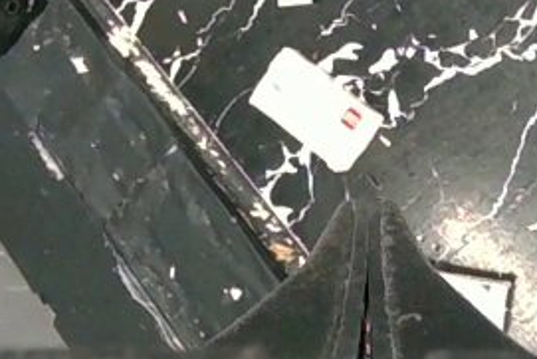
physical length of the small white box @ (308, 104) - 5.5 cm.
the small white box @ (308, 104) width estimate - 3.0 cm.
